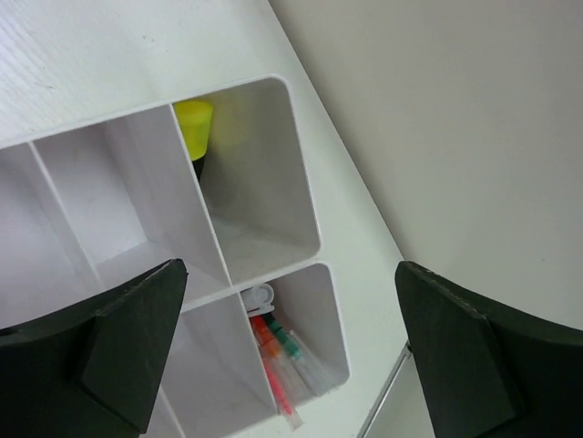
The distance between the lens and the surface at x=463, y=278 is 0.450 m.
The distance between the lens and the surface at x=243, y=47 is 0.307 m.
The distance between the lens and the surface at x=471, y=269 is 0.425 m.
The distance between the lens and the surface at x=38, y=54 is 0.214 m.
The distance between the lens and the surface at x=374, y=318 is 0.508 m.
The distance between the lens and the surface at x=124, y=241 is 0.265 m.
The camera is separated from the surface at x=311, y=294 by 0.225 m.
